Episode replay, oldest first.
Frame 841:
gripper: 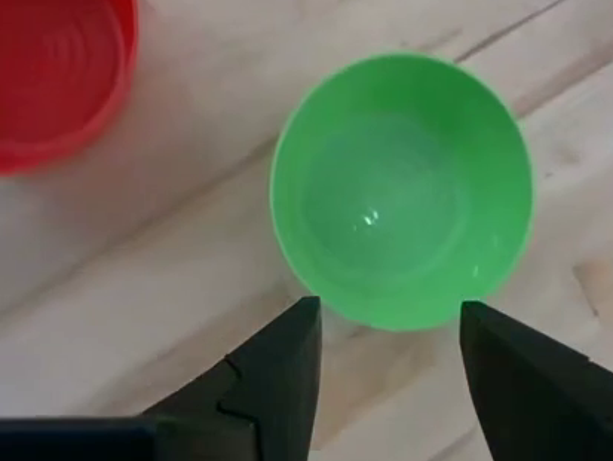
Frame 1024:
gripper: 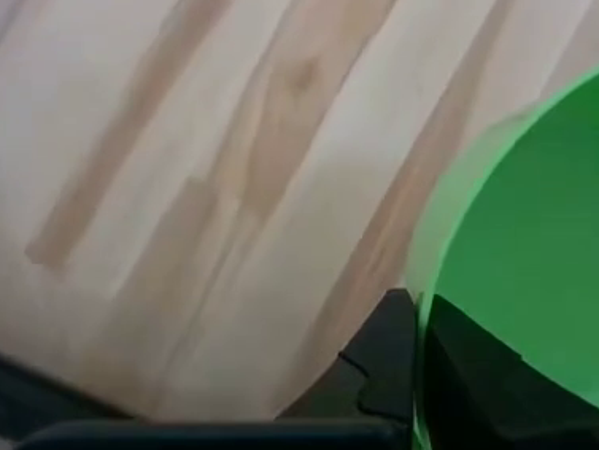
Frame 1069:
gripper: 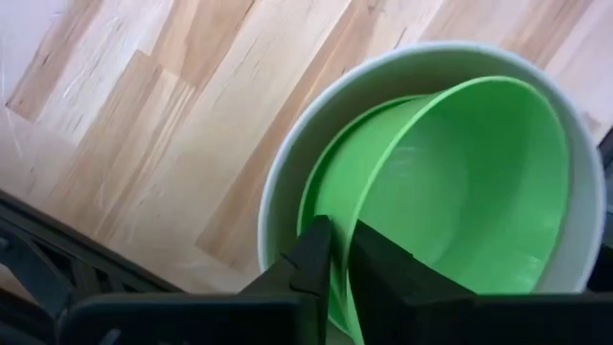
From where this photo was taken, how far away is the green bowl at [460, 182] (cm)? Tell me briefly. 16.3 centimeters, roughly.
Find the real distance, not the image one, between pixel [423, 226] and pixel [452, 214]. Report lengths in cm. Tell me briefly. roughly 1.6 centimeters
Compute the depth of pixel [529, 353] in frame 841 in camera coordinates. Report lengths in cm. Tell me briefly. Roughly 7.4 centimeters from the viewpoint.
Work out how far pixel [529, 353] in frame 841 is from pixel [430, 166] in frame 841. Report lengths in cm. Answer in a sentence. My estimate is 18.6 centimeters.
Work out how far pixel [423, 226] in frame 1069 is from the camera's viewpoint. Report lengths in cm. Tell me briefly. Approximately 16.6 centimeters.
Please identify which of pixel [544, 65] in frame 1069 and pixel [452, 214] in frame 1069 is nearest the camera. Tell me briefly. Pixel [452, 214] in frame 1069, I think.
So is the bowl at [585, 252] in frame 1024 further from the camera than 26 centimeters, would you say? no
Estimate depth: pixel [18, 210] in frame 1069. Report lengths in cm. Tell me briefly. 17.7 centimeters from the camera.
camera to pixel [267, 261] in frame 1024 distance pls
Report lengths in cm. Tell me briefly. Somewhere near 26.1 centimeters.
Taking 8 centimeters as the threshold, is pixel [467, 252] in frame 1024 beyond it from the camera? yes
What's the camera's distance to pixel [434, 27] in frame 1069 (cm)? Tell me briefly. Estimated at 18.9 centimeters.
